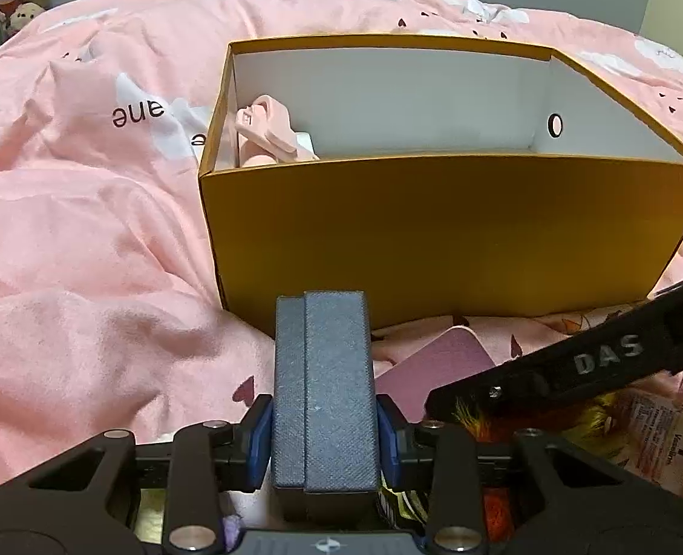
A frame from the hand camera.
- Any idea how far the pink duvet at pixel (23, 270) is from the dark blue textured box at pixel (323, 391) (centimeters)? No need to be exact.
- Around 17 centimeters.
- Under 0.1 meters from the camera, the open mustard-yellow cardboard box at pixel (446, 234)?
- No
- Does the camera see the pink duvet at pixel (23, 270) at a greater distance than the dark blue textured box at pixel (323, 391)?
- Yes
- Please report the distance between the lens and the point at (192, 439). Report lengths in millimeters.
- Close to 93 millimeters.
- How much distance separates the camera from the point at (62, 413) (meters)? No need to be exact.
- It's about 0.14 meters away.
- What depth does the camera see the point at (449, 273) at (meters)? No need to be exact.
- Estimated at 0.23 meters.
